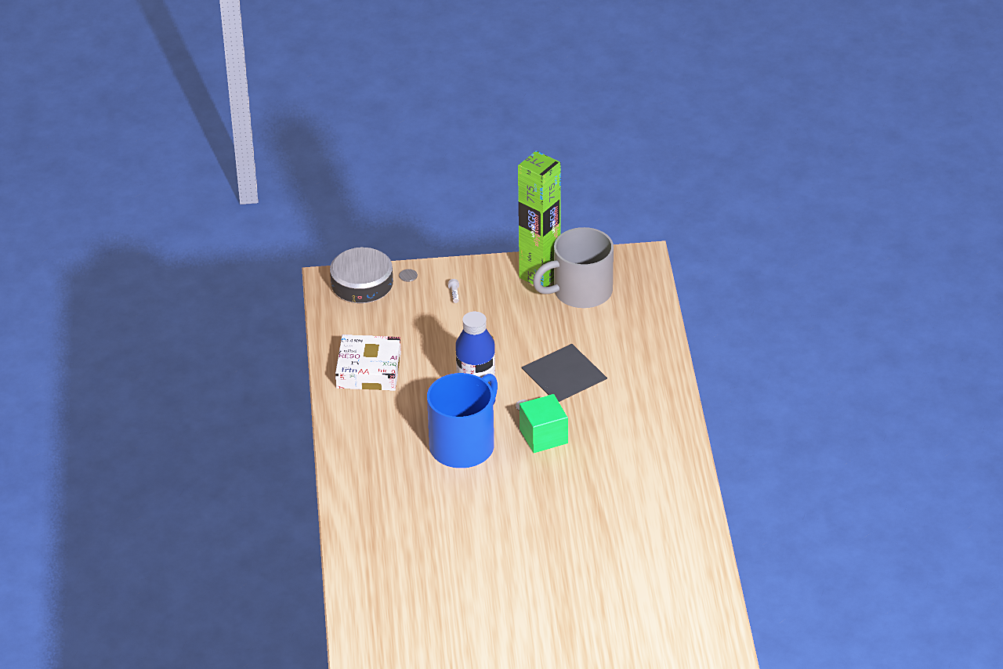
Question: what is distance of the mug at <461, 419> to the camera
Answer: 3.46 meters

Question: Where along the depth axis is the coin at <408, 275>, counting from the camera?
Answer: 3.79 meters

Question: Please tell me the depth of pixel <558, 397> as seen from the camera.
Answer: 3.61 meters

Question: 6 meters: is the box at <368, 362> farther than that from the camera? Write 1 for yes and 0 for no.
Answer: 0

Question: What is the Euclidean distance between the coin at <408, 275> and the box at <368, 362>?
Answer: 0.21 meters

